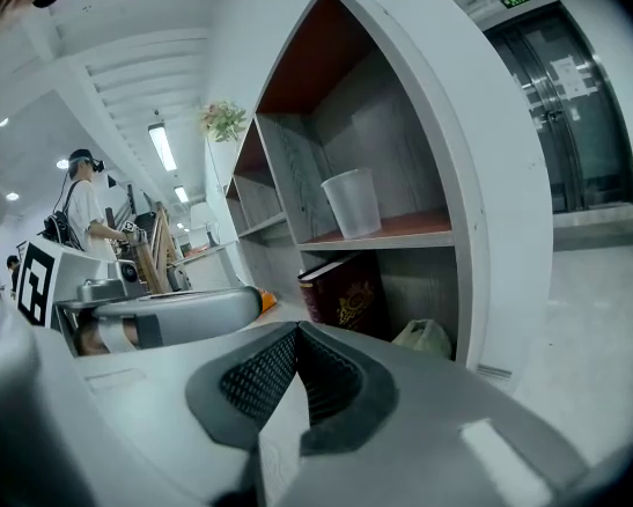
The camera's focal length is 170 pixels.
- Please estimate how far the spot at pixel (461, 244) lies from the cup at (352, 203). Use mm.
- 125 millimetres
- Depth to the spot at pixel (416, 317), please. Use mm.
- 321 millimetres
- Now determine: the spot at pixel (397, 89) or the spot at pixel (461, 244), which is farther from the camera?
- The spot at pixel (397, 89)
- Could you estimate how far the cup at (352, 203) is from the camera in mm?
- 202 millimetres
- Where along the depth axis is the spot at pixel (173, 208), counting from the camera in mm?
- 3448 millimetres
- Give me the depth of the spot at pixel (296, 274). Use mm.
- 703 millimetres
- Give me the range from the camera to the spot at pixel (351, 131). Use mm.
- 280 millimetres
